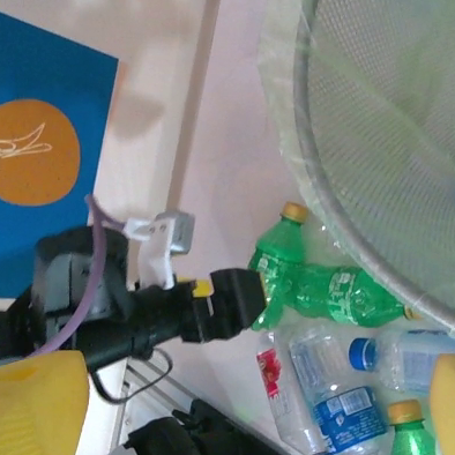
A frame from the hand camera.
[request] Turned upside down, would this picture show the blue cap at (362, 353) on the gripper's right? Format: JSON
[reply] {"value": "no"}
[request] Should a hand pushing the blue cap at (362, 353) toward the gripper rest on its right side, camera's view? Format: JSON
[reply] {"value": "yes"}
